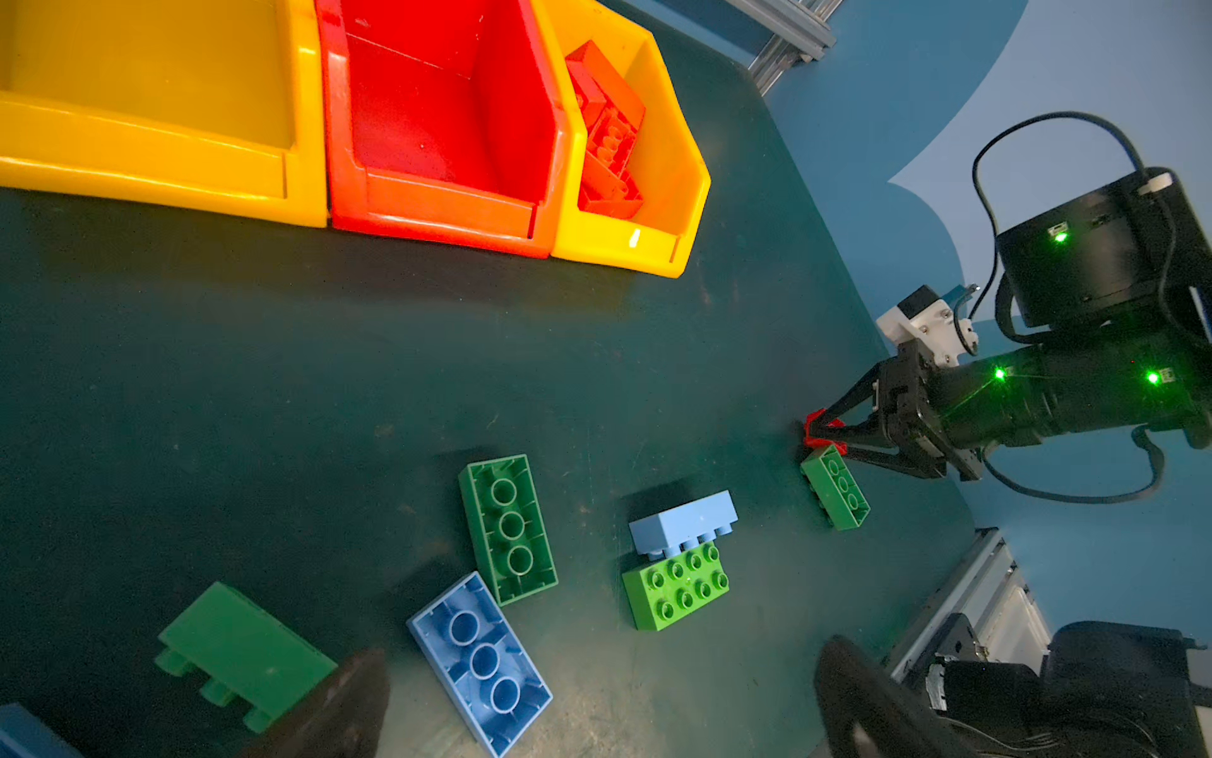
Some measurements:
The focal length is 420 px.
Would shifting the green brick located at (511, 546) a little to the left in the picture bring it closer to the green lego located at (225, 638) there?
Yes.
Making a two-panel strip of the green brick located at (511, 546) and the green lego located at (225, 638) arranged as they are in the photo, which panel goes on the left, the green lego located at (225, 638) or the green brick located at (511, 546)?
The green lego.
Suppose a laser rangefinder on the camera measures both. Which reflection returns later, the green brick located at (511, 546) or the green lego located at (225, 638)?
The green brick.
